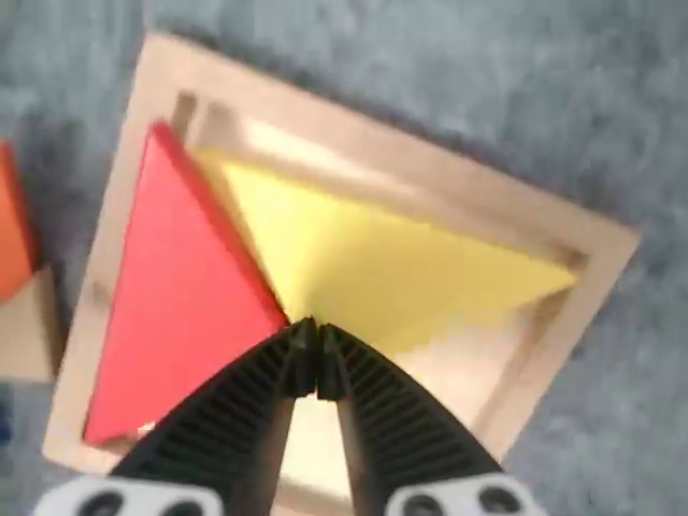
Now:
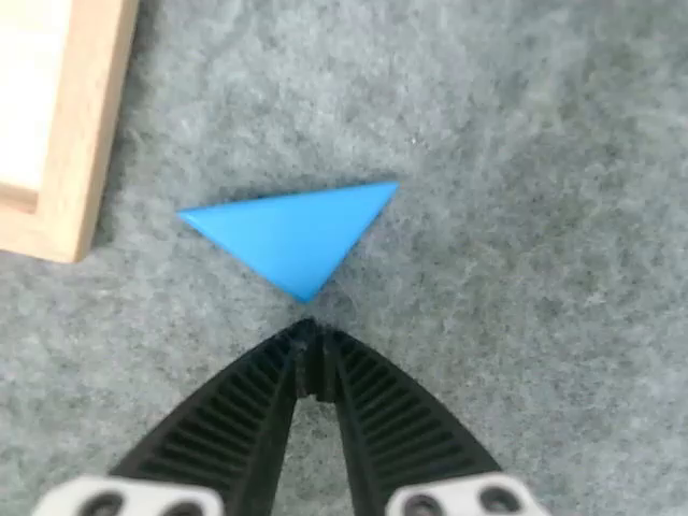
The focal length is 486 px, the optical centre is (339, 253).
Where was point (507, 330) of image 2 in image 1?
out of view
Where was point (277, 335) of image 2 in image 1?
on the gripper
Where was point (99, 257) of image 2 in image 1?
out of view
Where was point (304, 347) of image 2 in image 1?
on the gripper
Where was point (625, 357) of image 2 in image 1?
out of view
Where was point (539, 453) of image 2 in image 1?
out of view
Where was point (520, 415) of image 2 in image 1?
out of view
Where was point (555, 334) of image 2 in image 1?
out of view
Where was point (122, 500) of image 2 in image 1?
on the gripper
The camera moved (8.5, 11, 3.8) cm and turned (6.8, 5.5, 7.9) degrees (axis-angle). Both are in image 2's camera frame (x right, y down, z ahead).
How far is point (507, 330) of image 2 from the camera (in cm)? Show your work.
Match in image 1: out of view, so can't triangulate
Depth by eye ≈ 12.4 cm
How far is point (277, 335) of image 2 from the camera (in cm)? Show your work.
Match in image 1: it moves with the camera, so can't triangulate
Depth by eye ≈ 11.3 cm
